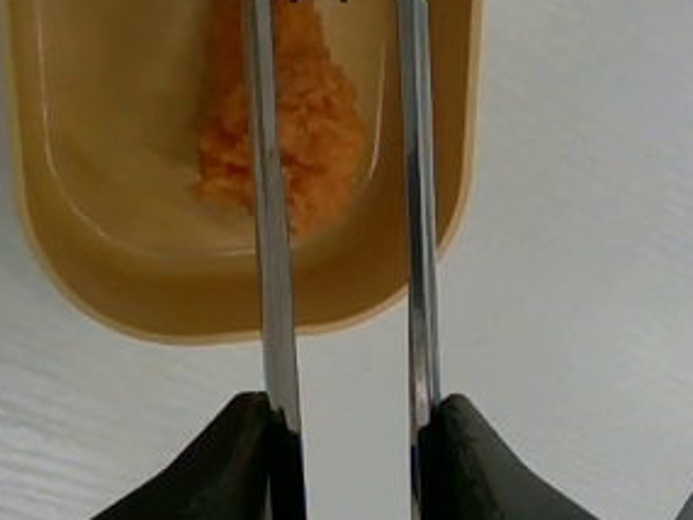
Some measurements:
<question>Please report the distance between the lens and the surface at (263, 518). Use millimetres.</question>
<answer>93 mm</answer>
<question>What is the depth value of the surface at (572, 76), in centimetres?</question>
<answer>26.9 cm</answer>
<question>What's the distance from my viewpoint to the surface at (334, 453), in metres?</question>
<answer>0.283 m</answer>
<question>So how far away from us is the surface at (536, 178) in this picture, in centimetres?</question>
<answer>27.5 cm</answer>
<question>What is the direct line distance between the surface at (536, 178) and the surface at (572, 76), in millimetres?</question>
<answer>30 mm</answer>
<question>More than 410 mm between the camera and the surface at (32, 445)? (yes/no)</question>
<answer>no</answer>
